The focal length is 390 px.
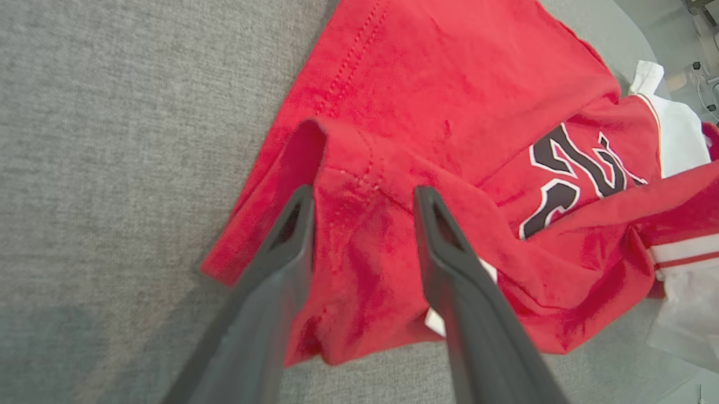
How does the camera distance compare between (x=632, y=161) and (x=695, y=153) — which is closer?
(x=632, y=161)

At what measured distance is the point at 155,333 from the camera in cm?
9.9

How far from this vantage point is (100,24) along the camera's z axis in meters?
0.095

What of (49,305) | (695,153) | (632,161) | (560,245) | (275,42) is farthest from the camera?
(695,153)

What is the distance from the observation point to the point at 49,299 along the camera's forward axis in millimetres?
86

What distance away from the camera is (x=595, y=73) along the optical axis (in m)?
0.264

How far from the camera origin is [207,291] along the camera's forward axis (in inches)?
4.19

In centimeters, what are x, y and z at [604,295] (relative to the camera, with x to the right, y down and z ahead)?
(13.3, 5.1, 20.9)

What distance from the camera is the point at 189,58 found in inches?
4.26

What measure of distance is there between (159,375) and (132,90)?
75 millimetres

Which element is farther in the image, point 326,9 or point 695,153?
point 695,153

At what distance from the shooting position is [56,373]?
0.285 ft

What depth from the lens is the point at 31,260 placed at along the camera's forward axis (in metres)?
0.084

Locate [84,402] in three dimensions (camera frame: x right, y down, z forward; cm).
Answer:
(-6.6, 4.8, 9.0)

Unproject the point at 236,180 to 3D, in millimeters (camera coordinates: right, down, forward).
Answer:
(-36, -6, 113)

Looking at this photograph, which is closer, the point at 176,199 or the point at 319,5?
the point at 176,199

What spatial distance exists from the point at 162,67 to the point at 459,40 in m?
0.131

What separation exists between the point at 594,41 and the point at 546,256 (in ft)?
0.880

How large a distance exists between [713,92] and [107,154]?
4.488m

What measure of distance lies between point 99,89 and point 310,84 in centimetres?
6.2

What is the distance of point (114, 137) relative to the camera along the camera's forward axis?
0.095m

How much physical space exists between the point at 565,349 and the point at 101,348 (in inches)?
7.40

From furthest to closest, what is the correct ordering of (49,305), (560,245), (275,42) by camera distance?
(560,245)
(275,42)
(49,305)
